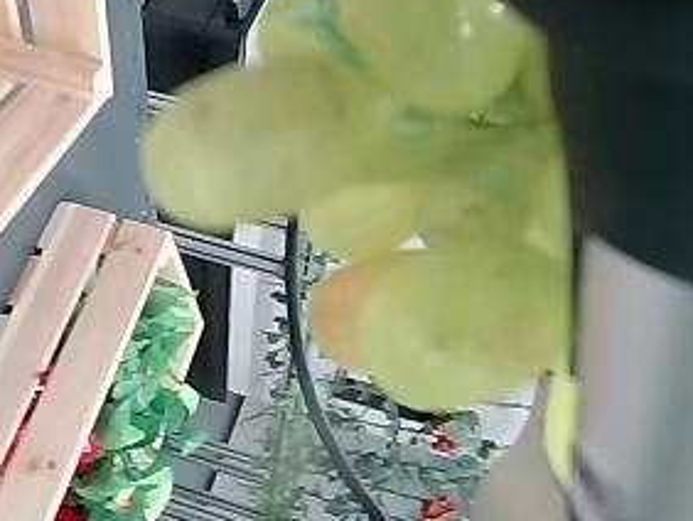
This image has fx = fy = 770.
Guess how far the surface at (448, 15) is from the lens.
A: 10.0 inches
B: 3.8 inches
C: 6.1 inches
B
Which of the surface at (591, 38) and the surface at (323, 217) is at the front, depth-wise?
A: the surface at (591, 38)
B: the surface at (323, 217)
A
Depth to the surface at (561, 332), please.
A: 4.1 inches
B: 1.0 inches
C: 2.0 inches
A
